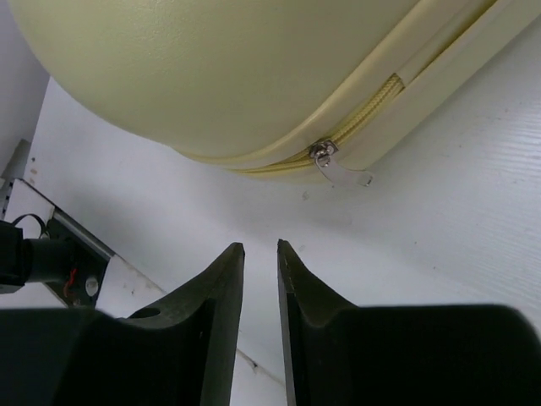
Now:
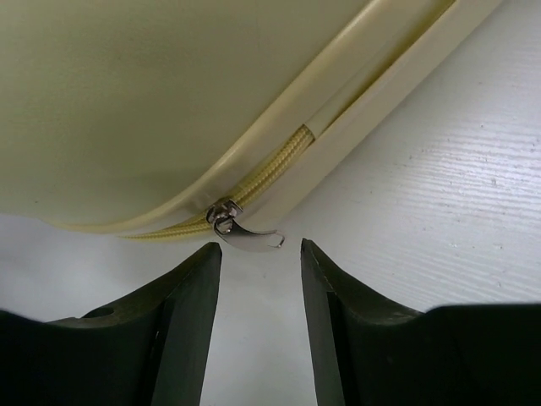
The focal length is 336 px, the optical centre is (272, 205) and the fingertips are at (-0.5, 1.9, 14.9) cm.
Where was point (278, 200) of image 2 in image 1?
[368, 144]
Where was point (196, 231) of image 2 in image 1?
[297, 167]
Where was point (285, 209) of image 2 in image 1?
[374, 155]
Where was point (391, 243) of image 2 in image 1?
[478, 195]
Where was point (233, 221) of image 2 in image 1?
[330, 158]
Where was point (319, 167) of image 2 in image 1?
[408, 117]
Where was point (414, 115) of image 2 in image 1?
[515, 65]
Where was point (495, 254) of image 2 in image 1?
out of view
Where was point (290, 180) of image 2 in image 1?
[380, 126]
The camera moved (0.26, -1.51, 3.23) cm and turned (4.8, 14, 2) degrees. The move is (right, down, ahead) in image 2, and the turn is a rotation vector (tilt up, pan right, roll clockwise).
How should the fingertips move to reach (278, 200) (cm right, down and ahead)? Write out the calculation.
Same point in image 1: (368, 144)
Lens distortion: small
With the camera's turn undone = (368, 144) rotated by (-4.8, -14, -2) degrees = (281, 173)
Parallax in y = 173 − 200 = -27 px
Pixels from centre = 173 − 205 = -32 px
Depth = (focal length × move down − pixels from centre × move ahead) / parallax = (336 × (-1.51) − (-32) × 3.23) / (-27) = (-507.36 − (-103.36)) / (-27) = -404 / (-27) = 15.0 cm
Right of the camera = (x − centre x) × depth / focal length = (278 − 272) × 15.0 / 336 = 0.3 cm
Down from the camera = (y − centre y) × depth / focal length = (200 − 205) × 15.0 / 336 = -0.2 cm
From the fingertips = (right, down, depth) − fingertips = (0.3, -0.2, 15.0) − (-0.5, 1.9, 14.9) = (0.8, -2.1, 0.1) cm
Between the fingers? no
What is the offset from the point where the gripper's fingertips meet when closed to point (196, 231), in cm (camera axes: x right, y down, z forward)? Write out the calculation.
Same point in image 1: (297, 167)
Lens distortion: small
With the camera's turn undone = (297, 167) rotated by (-4.8, -14, -2) degrees = (213, 196)
Parallax in y = 196 − 231 = -35 px
Pixels from centre = 196 − 205 = -9 px
Depth = (focal length × move down − pixels from centre × move ahead) / parallax = (336 × (-1.51) − (-9) × 3.23) / (-35) = (-507.36 − (-29.07)) / (-35) = -478.29 / (-35) = 13.7 cm
Right of the camera = (x − centre x) × depth / focal length = (196 − 272) × 13.7 / 336 = -3.1 cm
Down from the camera = (y − centre y) × depth / focal length = (231 − 205) × 13.7 / 336 = 1.1 cm
From the fingertips = (right, down, depth) − fingertips = (-3.1, 1.1, 13.7) − (-0.5, 1.9, 14.9) = (-2.6, -0.8, -1.2) cm
Between the fingers? maybe
